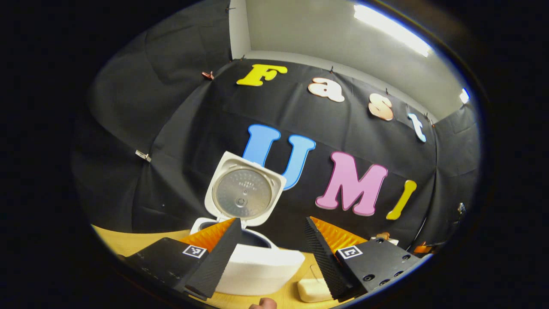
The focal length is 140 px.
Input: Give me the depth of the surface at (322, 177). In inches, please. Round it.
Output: 23 in
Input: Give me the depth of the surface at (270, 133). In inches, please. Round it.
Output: 25 in
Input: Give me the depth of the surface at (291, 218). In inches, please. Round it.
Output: 23 in
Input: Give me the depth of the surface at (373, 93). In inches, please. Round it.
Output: 28 in
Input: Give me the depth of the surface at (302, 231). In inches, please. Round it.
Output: 22 in
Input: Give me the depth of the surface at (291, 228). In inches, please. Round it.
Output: 22 in
